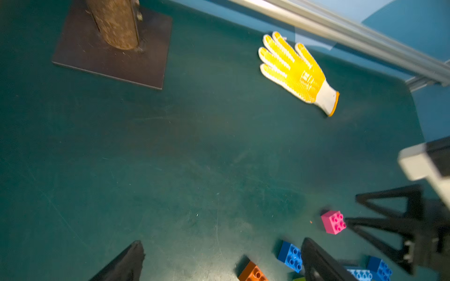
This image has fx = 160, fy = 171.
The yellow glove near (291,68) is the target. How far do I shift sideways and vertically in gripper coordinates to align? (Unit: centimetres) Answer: 15.6 to the right; 7.7 up
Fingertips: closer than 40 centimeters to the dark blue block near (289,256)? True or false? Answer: true
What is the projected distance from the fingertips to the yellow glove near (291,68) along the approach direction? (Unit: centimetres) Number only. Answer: 33.2
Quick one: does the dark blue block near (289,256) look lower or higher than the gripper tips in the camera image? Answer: lower
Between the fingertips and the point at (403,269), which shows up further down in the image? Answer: the point at (403,269)
